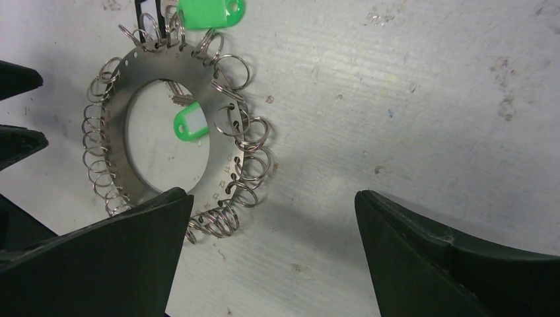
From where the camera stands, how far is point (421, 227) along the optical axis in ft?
0.294

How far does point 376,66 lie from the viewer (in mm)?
153

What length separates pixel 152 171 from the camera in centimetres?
22.5

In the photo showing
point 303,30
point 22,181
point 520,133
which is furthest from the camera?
point 22,181

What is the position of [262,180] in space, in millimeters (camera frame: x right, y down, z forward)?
(-10, 15, 188)

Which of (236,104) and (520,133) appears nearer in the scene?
(520,133)

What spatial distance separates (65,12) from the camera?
0.804 feet

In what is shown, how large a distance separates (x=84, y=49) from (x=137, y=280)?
23.1 centimetres

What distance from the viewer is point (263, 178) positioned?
0.614 feet

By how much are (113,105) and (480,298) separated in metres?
0.257

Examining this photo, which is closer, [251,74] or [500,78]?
[500,78]

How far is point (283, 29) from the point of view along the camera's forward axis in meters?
0.171

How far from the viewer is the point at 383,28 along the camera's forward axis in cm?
15.0

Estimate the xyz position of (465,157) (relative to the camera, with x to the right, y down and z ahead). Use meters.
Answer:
(0.093, 0.000, 0.142)

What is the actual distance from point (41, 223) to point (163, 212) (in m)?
0.276

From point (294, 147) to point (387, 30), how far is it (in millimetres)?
82

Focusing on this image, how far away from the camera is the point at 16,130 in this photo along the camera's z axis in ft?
0.565

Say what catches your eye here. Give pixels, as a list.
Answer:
- keyring [214, 162]
